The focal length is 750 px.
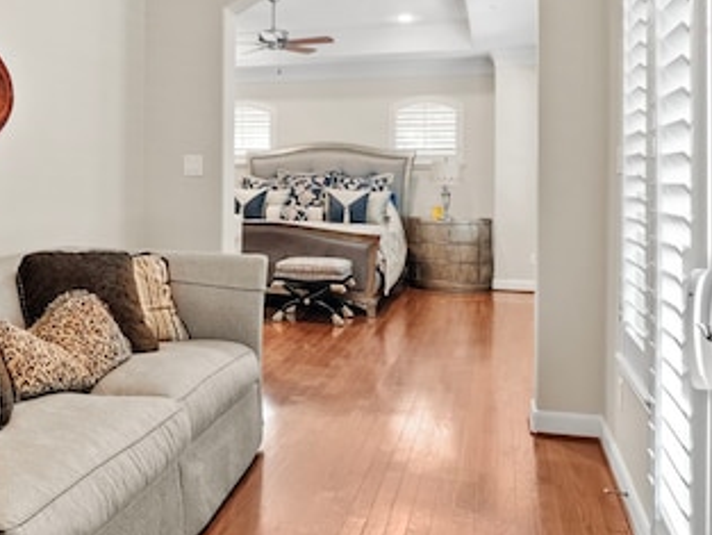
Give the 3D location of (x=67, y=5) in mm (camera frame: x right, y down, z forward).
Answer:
(-1349, -1219, 3270)

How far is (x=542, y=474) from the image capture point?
10.5ft

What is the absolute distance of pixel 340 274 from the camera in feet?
20.4

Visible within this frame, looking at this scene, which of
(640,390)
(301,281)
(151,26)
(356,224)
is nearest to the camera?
(640,390)

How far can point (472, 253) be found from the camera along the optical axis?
7979mm

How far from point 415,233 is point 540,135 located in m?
4.52

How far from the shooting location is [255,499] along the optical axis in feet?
9.25

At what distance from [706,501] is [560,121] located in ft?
6.98

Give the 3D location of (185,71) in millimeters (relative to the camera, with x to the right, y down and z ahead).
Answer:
(-936, -1070, 3940)

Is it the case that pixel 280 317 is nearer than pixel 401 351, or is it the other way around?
pixel 401 351

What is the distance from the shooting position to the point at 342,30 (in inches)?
289

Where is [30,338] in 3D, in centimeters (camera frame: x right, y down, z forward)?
(-103, 22, 231)

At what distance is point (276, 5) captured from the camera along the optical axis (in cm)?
620

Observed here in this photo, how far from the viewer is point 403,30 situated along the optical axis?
7.35 m

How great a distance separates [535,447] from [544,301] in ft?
2.18

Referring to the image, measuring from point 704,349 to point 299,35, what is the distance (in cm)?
649

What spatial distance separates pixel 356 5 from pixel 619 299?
414cm

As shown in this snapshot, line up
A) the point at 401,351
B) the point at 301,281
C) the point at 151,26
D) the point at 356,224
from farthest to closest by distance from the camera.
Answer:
1. the point at 356,224
2. the point at 301,281
3. the point at 401,351
4. the point at 151,26

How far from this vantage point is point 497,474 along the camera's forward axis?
3.18 metres

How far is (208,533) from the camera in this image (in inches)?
99.8

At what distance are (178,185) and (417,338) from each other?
7.92 ft

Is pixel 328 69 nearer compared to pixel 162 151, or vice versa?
pixel 162 151

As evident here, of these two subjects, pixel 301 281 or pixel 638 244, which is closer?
pixel 638 244
